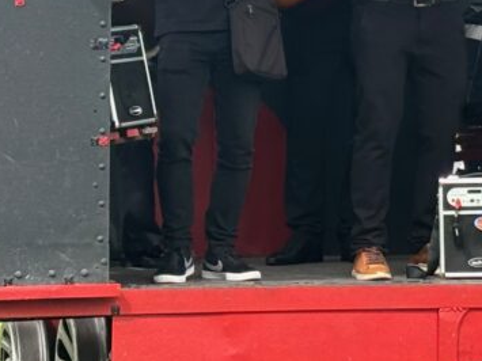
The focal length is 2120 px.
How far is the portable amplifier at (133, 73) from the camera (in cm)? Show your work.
Endpoints: (129, 25), (134, 130)
Physical size ≈ 39.2 cm
Size in pixels = √((134 - 129)² + (130 - 25)²) = 105 px
Depth = focal length · physical size / size in pixels = 2120 · 39.2 / 105 = 791.5 cm
